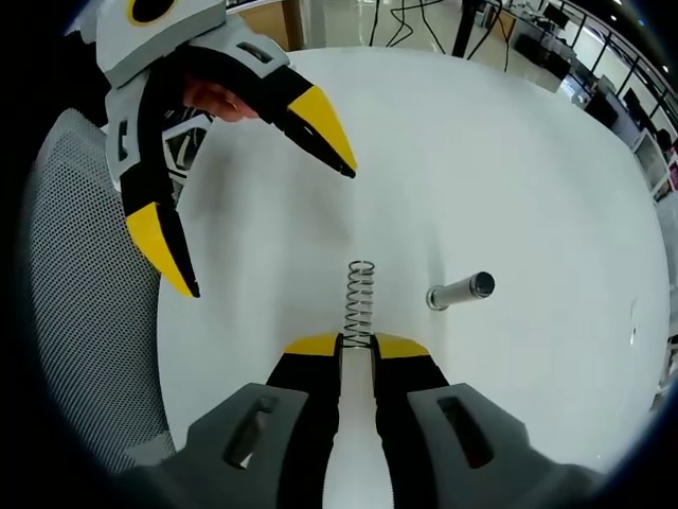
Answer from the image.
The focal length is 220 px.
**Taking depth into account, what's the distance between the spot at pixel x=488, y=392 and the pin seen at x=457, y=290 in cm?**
That's roughly 9.7 cm.

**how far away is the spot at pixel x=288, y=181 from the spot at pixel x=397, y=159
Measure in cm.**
About 9.5 cm apart.

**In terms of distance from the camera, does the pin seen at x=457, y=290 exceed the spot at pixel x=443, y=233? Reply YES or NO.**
NO

